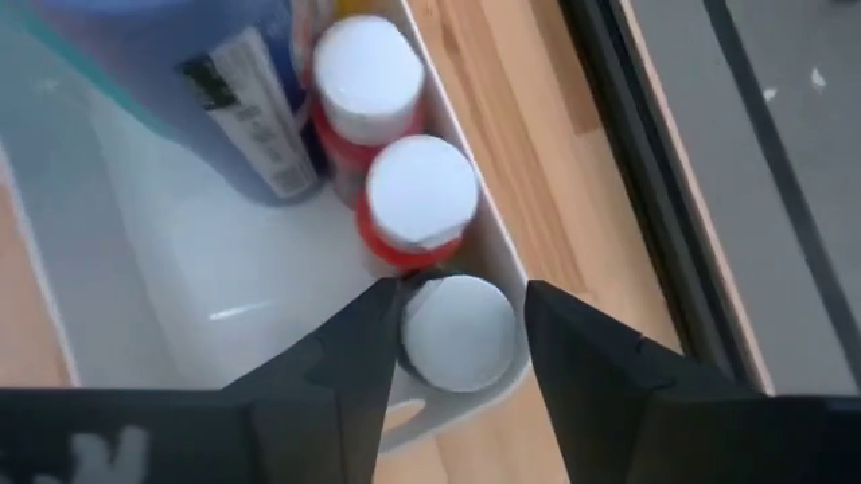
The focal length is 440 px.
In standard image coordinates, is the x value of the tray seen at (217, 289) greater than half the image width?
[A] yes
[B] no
B
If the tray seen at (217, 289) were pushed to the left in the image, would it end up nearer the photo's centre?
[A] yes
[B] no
B
